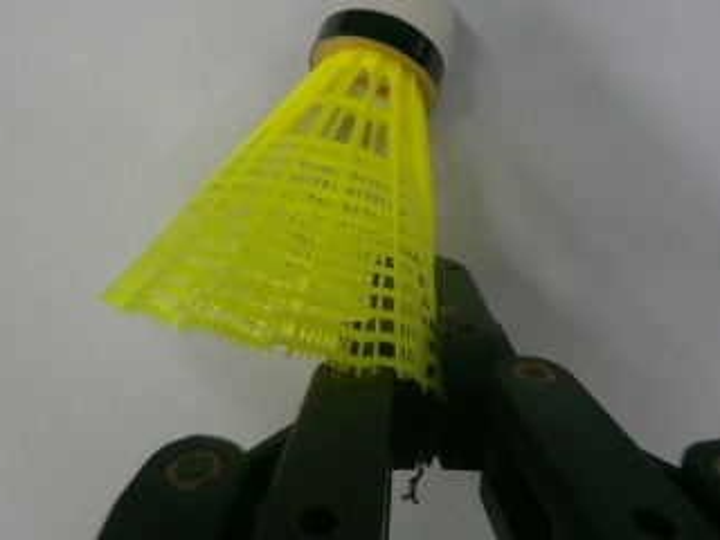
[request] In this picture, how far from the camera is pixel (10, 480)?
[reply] Approx. 5.1 in
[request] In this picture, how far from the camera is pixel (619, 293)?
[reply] Approx. 4.5 in
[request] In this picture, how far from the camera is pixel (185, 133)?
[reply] Approx. 4.5 in
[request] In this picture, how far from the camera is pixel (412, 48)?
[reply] Approx. 2.8 in
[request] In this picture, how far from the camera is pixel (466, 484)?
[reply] Approx. 4.8 in
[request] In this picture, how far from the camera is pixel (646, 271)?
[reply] Approx. 4.5 in
